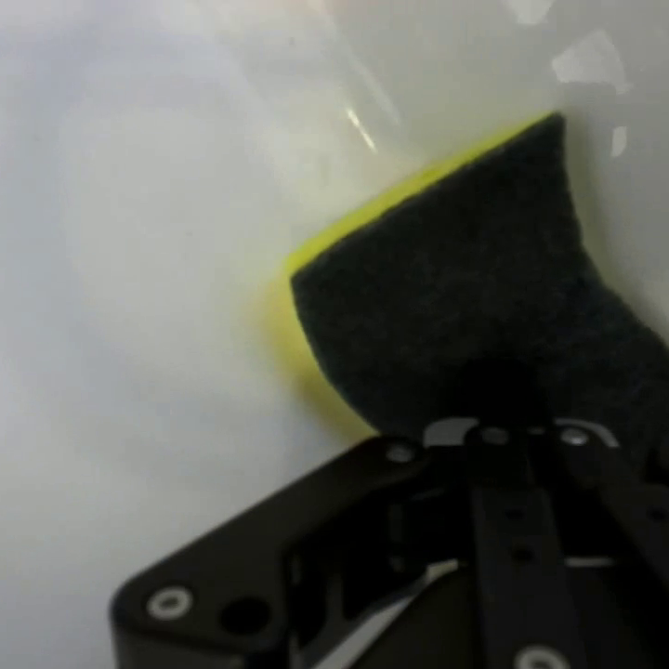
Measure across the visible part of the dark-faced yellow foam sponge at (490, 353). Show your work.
True size ≈ 6.9 cm
Edge pixels: (365, 418), (610, 291)
Apparent size = sqrt((610 - 365)^2 + (418 - 291)^2) = 276 px
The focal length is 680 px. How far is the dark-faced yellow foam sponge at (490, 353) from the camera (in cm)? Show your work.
Depth = focal length * true size / apparent size = 680 * 6.9 / 276 = 17.0 cm
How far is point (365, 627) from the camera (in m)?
0.115
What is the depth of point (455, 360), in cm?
17.0
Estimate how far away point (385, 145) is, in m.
0.170
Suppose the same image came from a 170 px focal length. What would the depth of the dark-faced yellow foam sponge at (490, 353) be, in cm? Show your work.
Depth = focal length * true size / apparent size = 170 * 6.9 / 276 = 4.2 cm
